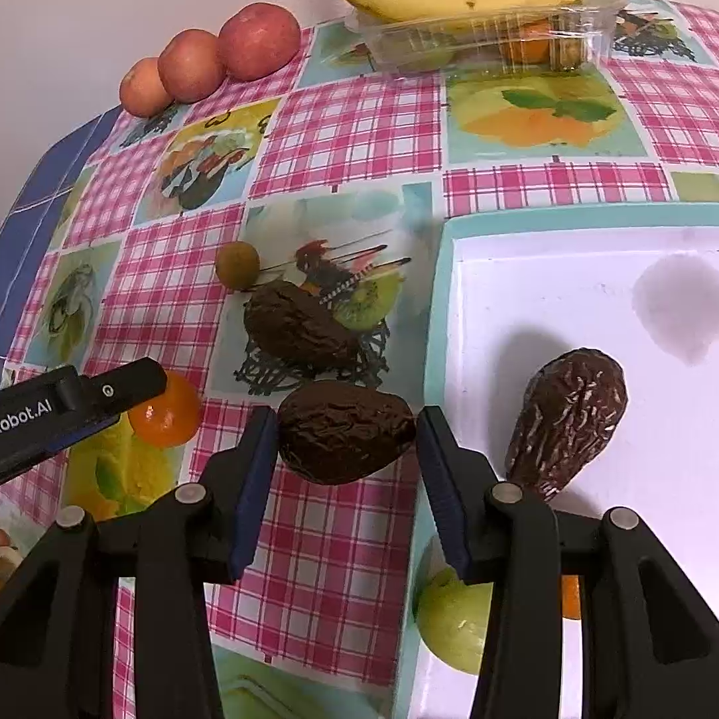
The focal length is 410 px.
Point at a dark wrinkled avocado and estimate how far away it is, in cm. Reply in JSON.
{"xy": [345, 431], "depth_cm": 11.1}
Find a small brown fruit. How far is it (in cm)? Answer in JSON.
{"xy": [237, 260], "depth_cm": 20.8}
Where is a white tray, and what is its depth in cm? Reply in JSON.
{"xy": [442, 282], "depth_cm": 15.1}
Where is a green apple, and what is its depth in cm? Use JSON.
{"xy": [452, 620], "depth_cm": 9.2}
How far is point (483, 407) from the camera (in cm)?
14.9
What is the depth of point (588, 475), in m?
0.12
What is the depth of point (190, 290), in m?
0.24
